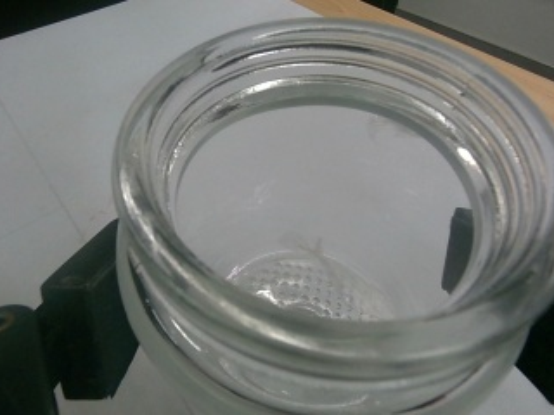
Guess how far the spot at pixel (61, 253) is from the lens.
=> It's 20.7 centimetres away.
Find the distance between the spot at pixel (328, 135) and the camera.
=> 25.0 centimetres, roughly.
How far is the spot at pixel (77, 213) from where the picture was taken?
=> I'd say 22.4 centimetres.
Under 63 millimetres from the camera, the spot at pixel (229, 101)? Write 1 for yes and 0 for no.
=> 0
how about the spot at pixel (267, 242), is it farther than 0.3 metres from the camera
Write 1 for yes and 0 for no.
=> 0
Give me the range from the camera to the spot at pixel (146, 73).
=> Close to 31.7 centimetres.
